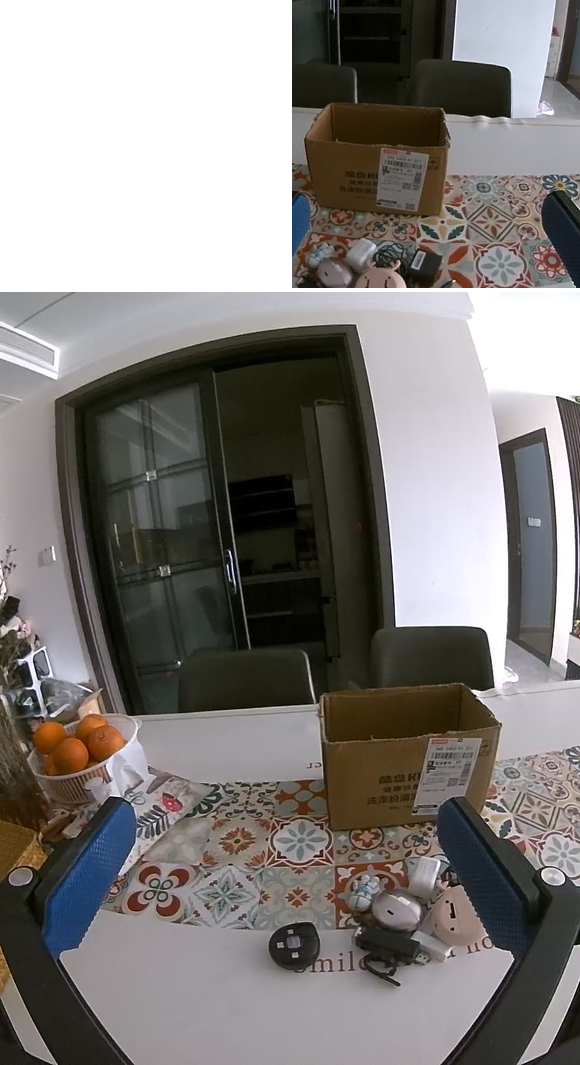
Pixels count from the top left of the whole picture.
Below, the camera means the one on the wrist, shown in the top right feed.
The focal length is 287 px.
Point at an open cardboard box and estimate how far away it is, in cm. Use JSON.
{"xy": [377, 160], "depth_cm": 43.9}
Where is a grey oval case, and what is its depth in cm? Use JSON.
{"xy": [332, 272], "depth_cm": 34.6}
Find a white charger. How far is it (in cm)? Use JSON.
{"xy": [360, 251], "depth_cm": 37.0}
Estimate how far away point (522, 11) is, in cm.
153.7
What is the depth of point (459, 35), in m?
1.604
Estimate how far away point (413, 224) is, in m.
0.483
